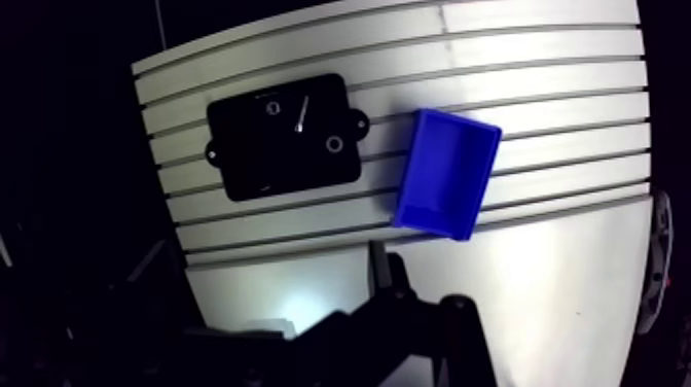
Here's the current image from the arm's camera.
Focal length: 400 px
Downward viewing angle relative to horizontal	74 degrees
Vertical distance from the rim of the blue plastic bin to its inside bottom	7.3 cm
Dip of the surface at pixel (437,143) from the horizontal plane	2 degrees
